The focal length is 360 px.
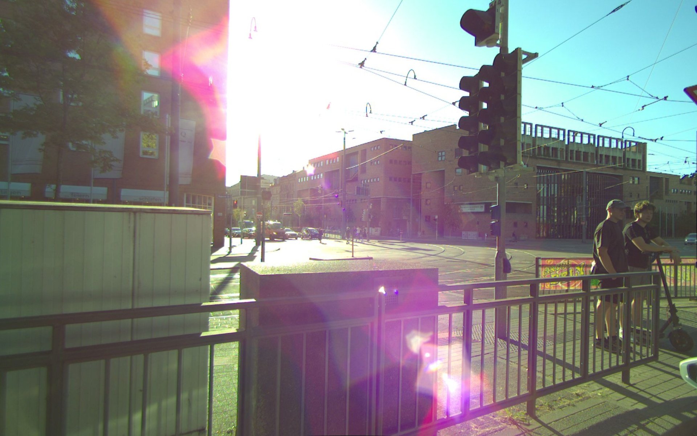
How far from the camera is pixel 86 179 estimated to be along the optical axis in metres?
23.2

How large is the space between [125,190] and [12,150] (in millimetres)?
6566

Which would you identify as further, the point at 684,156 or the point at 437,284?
the point at 437,284

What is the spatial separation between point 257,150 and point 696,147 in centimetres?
3030

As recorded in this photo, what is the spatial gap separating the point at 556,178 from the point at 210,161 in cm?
6094

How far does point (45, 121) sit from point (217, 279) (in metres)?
7.31

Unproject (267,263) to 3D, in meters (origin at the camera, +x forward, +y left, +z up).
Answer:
(13.64, 3.21, -1.58)

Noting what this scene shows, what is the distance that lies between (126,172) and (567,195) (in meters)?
67.8

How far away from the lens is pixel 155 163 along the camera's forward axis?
82.6 ft

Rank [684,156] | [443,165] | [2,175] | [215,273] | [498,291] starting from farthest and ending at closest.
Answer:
[443,165] > [2,175] > [215,273] > [498,291] > [684,156]

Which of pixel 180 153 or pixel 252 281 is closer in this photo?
pixel 252 281

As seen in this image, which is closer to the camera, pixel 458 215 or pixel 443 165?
pixel 458 215

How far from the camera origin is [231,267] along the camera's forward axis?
12557mm

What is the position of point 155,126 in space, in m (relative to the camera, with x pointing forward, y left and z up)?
(12.69, 6.95, 3.20)

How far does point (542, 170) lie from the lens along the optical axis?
64.8 m

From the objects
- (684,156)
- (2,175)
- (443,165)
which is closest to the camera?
(684,156)

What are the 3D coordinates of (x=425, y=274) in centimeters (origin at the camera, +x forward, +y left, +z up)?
(1149, -238, -166)

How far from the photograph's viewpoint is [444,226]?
230 ft

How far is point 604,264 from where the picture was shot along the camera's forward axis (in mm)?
4434

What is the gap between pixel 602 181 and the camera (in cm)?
6700

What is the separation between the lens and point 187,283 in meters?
9.33

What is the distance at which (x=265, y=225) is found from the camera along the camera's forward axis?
154 feet

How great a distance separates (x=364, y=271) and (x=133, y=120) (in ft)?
31.9
